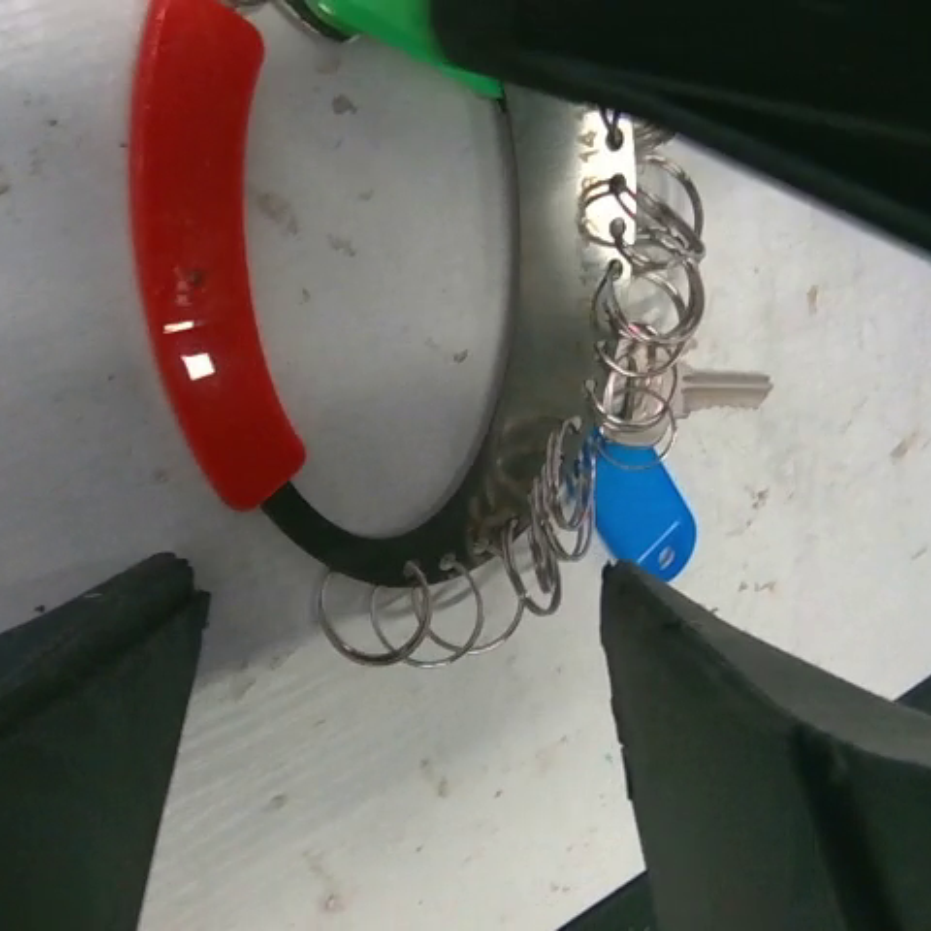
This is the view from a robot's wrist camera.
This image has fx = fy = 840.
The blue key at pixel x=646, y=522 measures one inch across.
